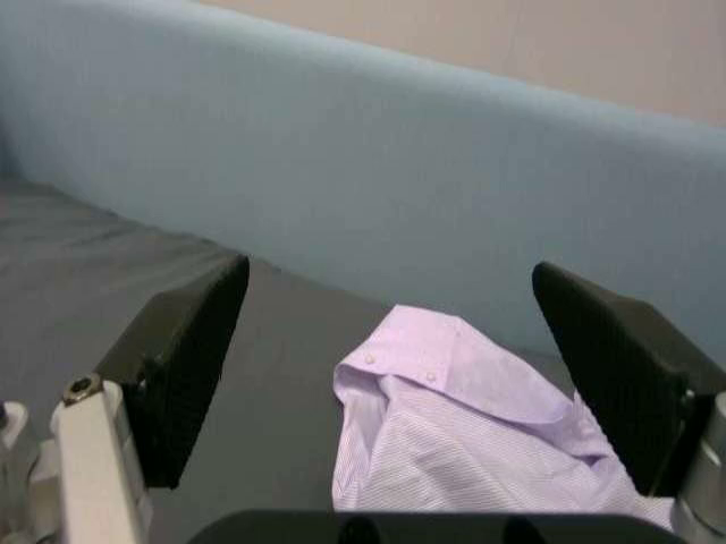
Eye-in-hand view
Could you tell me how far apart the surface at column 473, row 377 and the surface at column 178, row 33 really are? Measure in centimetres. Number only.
69

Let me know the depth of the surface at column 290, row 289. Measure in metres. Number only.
0.70

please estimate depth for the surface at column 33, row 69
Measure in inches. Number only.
31

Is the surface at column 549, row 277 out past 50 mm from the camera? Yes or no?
yes

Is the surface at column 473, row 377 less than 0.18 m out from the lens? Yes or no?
no

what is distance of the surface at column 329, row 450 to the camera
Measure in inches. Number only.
16

